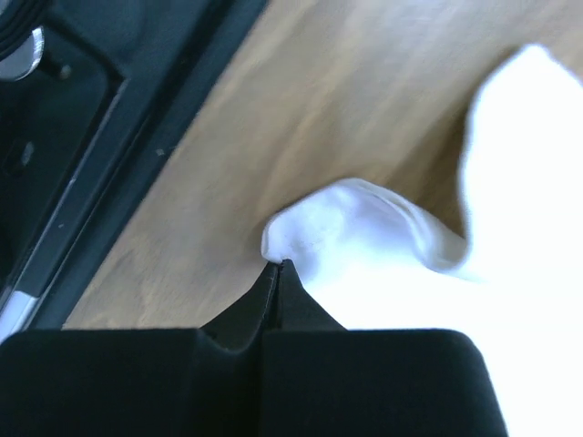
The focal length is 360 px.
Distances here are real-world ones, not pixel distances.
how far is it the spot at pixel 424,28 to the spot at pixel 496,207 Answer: 72 millimetres
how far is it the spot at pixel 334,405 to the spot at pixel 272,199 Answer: 117 millimetres
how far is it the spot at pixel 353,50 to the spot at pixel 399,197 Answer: 55 millimetres
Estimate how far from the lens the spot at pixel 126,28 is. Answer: 113 millimetres
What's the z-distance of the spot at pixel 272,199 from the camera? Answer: 143 millimetres
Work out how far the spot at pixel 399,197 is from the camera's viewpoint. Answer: 137 millimetres
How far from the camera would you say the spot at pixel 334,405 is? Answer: 29 millimetres
